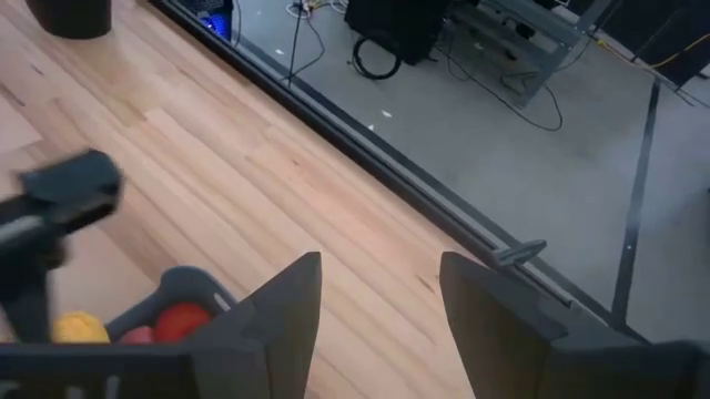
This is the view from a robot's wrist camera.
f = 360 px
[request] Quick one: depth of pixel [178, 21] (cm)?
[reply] About 55.1 cm.
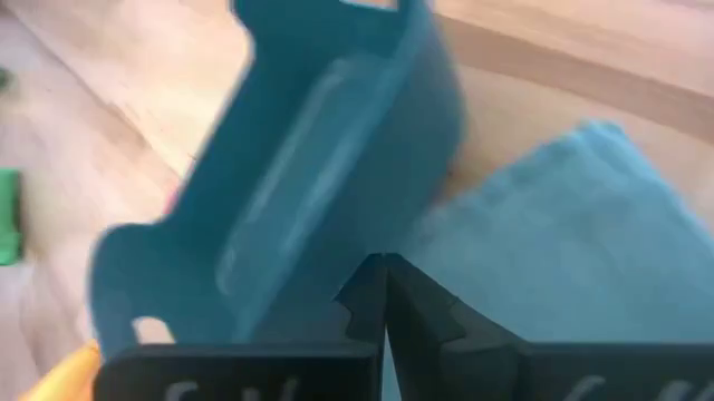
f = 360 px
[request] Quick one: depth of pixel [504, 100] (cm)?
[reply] About 13.9 cm.
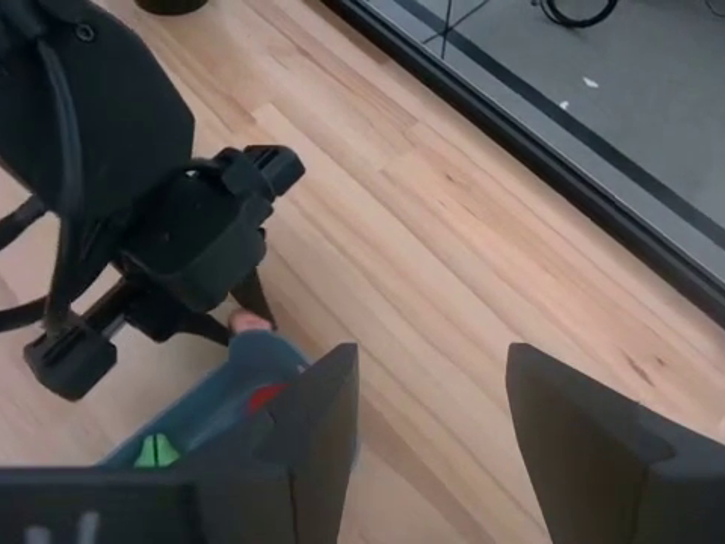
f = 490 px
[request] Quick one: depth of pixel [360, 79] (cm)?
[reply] About 48.2 cm.
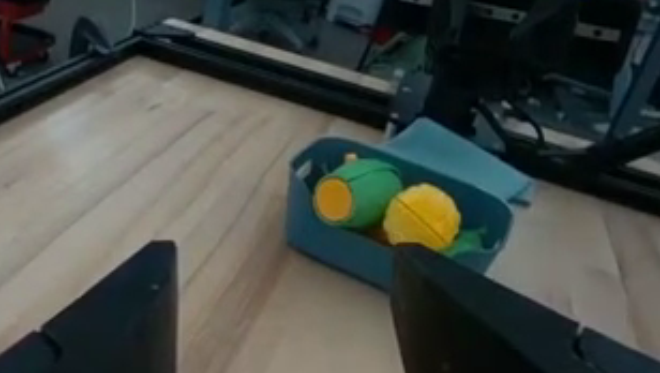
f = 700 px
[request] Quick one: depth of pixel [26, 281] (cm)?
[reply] About 39.9 cm.
